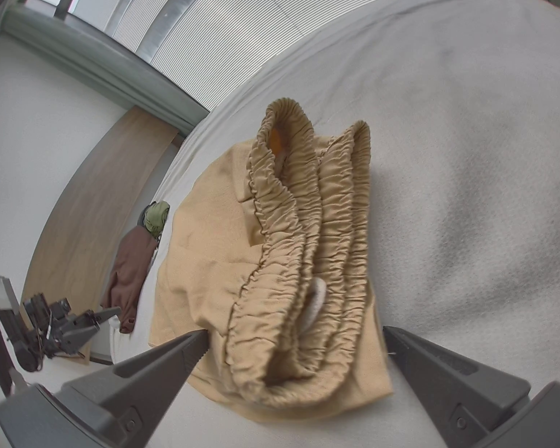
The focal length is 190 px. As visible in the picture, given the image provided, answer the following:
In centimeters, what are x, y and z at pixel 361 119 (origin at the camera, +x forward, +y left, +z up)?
(13.9, -6.7, 9.0)

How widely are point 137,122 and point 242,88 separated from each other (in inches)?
33.28

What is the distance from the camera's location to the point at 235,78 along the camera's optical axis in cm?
102.1

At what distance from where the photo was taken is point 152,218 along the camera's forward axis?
0.488m

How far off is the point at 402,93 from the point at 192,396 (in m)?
0.337

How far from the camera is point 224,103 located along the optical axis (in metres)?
0.882

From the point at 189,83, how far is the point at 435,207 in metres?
1.512

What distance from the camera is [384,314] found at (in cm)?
7.2

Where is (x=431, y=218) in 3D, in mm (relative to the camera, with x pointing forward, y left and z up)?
(74, -73, 4)

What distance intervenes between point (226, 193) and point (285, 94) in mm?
242

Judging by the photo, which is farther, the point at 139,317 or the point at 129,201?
the point at 129,201

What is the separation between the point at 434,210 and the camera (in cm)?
7.5

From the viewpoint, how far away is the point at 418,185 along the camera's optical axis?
8.5 centimetres

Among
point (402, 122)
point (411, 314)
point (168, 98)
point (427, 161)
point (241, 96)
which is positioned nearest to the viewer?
point (411, 314)

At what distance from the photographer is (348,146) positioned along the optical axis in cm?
8.9

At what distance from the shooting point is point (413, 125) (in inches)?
4.02

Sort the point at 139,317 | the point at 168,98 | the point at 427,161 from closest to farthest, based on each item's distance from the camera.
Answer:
the point at 427,161 → the point at 139,317 → the point at 168,98

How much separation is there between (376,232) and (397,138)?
0.070 m

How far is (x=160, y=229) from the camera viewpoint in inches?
19.41

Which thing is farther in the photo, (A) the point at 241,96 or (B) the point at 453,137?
(A) the point at 241,96

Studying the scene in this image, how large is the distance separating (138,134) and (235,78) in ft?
2.354

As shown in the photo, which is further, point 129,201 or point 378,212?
point 129,201

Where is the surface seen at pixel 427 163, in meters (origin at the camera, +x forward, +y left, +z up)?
(0.086, -0.083, 0.036)
